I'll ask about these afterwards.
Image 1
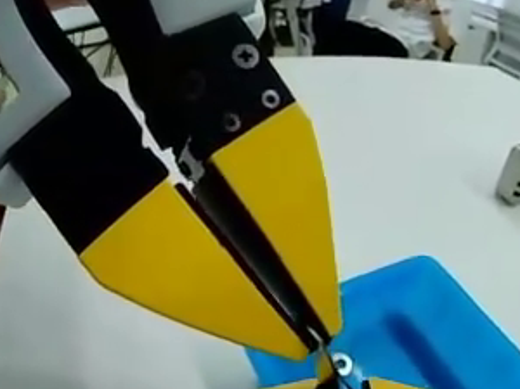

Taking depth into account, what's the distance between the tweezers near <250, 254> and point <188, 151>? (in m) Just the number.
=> 0.023
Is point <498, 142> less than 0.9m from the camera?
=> Yep.
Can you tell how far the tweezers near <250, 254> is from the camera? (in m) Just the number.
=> 0.072
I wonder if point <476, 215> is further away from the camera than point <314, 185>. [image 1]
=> Yep.
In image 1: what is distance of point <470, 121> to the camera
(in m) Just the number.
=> 0.509
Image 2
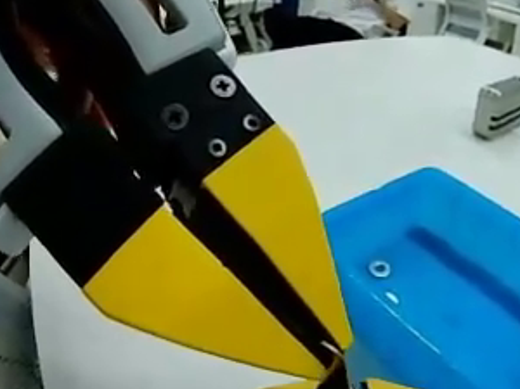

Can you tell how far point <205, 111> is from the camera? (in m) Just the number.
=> 0.067
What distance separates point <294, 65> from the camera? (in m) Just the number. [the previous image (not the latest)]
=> 0.674
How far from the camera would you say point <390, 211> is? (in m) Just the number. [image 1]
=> 0.320
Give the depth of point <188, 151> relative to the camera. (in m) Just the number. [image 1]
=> 0.067
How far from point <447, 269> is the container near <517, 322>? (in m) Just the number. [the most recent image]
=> 0.064
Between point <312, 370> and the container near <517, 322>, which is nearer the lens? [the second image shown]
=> point <312, 370>
